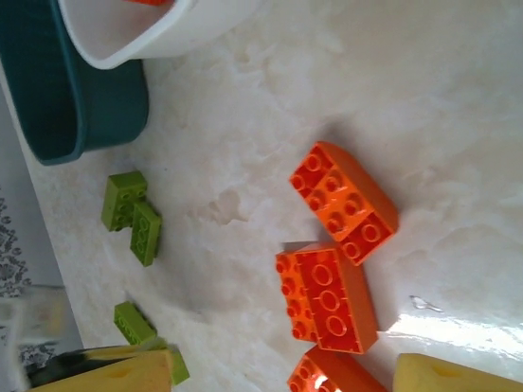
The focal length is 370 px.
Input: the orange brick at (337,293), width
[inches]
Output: Probably around 1.4 inches.
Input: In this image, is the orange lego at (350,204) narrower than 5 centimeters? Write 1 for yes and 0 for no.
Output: 1
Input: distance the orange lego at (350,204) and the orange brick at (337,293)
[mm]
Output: It's about 54 millimeters.
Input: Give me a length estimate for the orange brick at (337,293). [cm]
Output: It's 6.5 centimeters long.
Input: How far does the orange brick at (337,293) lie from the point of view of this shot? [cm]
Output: It's 21.3 centimeters away.
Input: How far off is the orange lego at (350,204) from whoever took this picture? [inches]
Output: 7.6 inches or so.
